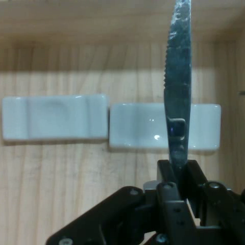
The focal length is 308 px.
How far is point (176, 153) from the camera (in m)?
0.173
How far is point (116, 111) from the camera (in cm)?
30.4
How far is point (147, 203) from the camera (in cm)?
13.3
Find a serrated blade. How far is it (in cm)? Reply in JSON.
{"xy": [179, 87], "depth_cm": 16.9}
